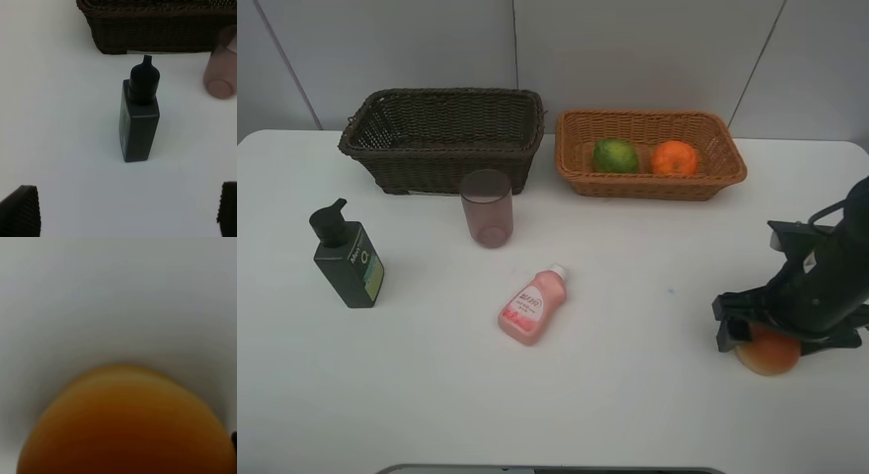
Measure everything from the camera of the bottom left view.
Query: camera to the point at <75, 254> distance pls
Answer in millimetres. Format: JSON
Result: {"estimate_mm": 110}
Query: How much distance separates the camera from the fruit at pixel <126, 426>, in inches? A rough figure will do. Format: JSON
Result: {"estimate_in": 4}
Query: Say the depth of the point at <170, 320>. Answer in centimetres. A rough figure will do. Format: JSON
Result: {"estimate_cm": 12}
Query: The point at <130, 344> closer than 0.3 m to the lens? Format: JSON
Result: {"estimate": true}
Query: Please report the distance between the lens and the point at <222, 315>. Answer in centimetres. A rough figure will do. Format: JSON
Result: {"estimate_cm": 12}
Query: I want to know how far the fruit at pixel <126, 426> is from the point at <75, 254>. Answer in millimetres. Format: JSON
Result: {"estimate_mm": 54}
